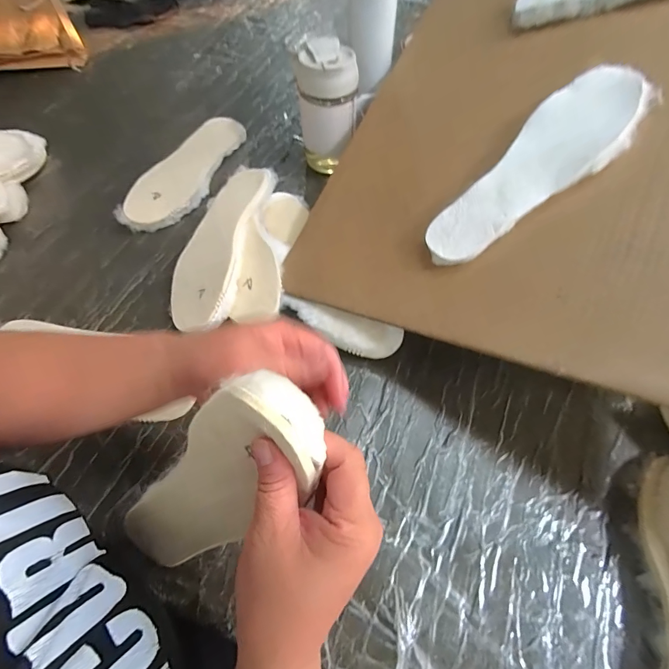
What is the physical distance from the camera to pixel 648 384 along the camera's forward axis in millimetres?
277

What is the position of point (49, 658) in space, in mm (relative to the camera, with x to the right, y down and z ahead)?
(-145, 166, 192)

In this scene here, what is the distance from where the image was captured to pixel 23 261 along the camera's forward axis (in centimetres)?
52.1

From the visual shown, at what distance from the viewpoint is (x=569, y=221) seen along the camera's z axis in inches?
13.76

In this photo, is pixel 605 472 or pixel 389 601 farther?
pixel 605 472

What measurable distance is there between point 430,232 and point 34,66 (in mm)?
838

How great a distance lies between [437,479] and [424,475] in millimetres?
14

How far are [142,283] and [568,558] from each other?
568 mm

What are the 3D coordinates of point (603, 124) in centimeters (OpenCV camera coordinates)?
(25.9, -20.0, 35.8)

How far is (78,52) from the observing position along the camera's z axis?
0.762m

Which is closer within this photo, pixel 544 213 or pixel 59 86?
pixel 544 213

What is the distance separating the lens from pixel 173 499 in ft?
0.988

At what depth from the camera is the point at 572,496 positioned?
357mm

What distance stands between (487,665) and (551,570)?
9.6 centimetres

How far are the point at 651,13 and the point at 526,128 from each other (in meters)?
0.193

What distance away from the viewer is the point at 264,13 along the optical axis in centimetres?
88.0

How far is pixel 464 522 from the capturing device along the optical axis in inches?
13.73

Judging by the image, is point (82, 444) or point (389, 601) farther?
point (82, 444)

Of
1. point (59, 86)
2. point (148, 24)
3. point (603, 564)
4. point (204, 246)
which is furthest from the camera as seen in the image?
point (148, 24)

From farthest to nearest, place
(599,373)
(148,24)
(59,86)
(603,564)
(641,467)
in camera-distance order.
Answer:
(148,24) > (59,86) > (641,467) > (603,564) > (599,373)

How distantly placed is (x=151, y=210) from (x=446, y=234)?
41.4 centimetres

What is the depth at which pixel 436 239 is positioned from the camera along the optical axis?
1.268ft

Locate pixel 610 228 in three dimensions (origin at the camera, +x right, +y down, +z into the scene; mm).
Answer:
(246, -94, 329)
